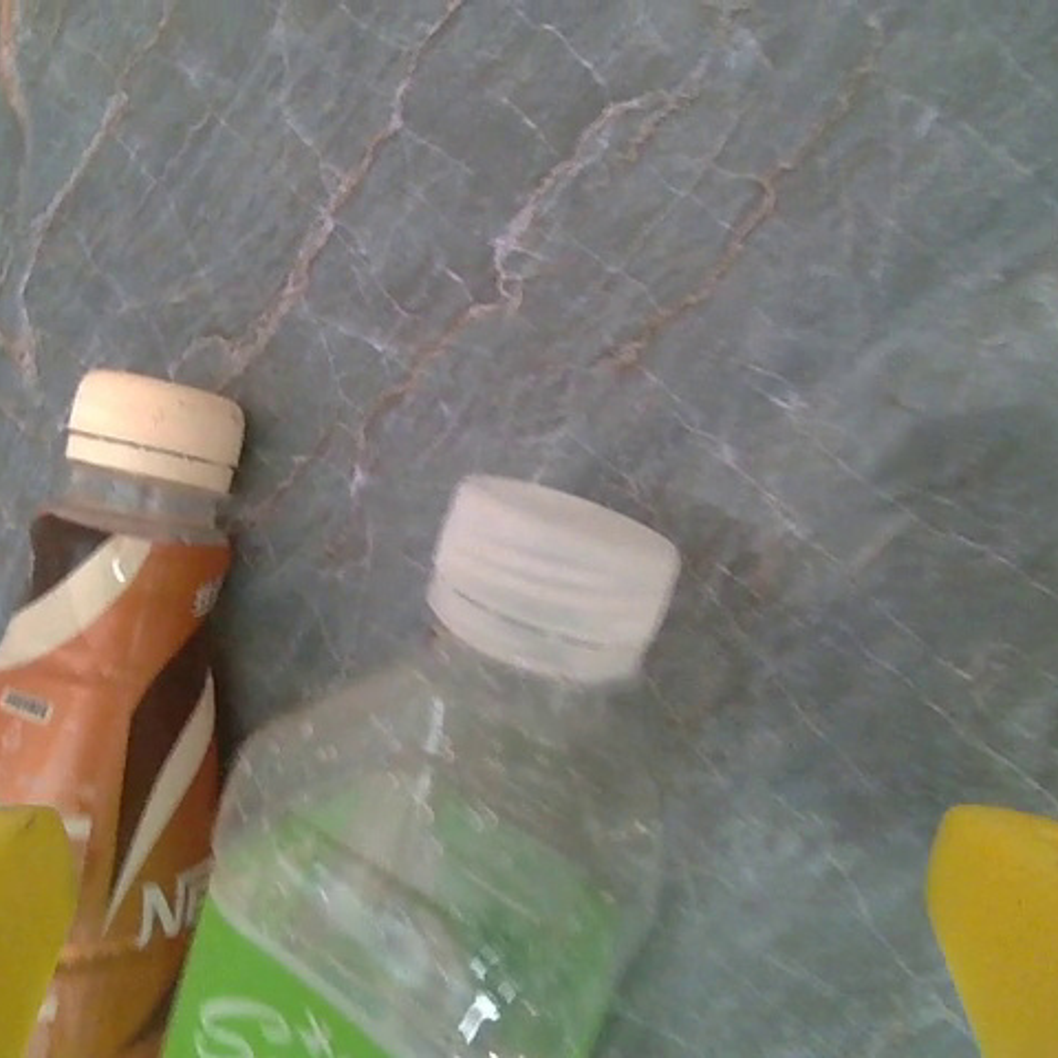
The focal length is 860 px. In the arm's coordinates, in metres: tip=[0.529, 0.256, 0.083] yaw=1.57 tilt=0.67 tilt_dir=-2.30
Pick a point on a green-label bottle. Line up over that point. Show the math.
Green-label bottle: at (466, 840)
Spot straight below the gripper: (634, 752)
Error right in the image ~ -0.013 m
Error up in the image ~ -0.007 m
Image right, in the arm's axes = (cos(yaw), sin(yaw)) = (cos(1.57), sin(1.57)) = (0.001, 1.000)
Image up, in the arm's axes = (-sin(yaw), cos(yaw)) = (-1.000, 0.001)
Move = error right * image right + error up * image up = -0.013 * (0.001, 1.000) + (-0.007) * (-1.000, 0.001) = (0.007, -0.013) m
New position = tip + move = (0.529, 0.256) + (0.007, -0.013) = (0.536, 0.243) m
Length of the move = sqrt(0.007**2 + (-0.013)**2) = 0.015 m
Lined up before moving (within 0.02 m)? 0.015 < 0.02, so yes
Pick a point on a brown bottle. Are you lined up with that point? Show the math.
Brown bottle: at (115, 640)
Spot straight below the gripper: (634, 752)
Error right in the image ~ -0.091 m
Error up in the image ~ 0.012 m
Image right, in the arm's axes = (cos(yaw), sin(yaw)) = (cos(1.57), sin(1.57)) = (0.001, 1.000)
Image up, in the arm's axes = (-sin(yaw), cos(yaw)) = (-1.000, 0.001)
Move = error right * image right + error up * image up = -0.091 * (0.001, 1.000) + 0.012 * (-1.000, 0.001) = (-0.012, -0.091) m
New position = tip + move = (0.529, 0.256) + (-0.012, -0.091) = (0.517, 0.165) m
Length of the move = sqrt((-0.012)**2 + (-0.091)**2) = 0.092 m
Lined up (within 0.02 m)? 0.092 >= 0.02, so no
